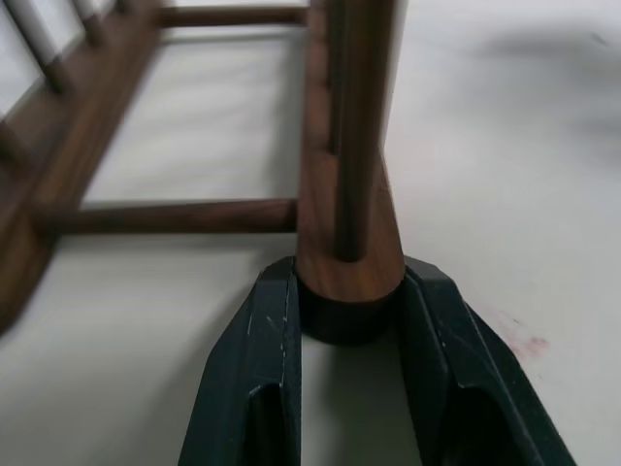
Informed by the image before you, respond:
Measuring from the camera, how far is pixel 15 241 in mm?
107

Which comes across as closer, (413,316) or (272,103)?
(413,316)

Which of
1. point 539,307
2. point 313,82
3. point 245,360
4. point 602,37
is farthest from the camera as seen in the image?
point 602,37

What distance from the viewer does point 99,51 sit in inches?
6.68

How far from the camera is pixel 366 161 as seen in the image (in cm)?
7.0

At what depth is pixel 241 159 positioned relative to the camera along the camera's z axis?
0.139m

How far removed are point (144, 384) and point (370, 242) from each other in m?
0.063

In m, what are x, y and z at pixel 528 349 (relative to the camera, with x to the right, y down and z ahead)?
(0.054, 0.029, 0.094)

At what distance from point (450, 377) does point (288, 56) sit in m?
0.173

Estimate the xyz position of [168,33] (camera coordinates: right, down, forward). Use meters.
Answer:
(-0.081, -0.115, 0.215)

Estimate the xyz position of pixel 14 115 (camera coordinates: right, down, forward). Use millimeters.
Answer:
(-107, -43, 136)

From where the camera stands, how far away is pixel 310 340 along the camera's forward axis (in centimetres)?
9.2

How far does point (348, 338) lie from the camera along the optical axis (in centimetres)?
9.1

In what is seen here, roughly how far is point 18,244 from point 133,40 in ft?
0.412

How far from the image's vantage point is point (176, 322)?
98 millimetres

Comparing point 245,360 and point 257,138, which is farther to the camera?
point 257,138

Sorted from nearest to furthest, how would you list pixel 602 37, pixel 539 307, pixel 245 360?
pixel 245 360 → pixel 539 307 → pixel 602 37

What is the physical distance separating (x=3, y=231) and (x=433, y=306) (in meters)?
0.113

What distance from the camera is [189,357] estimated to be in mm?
92

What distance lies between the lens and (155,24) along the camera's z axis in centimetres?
20.7

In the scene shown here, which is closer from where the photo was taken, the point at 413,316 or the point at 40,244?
the point at 413,316

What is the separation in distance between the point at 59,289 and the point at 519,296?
0.130m

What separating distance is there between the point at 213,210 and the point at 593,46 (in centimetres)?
22.4
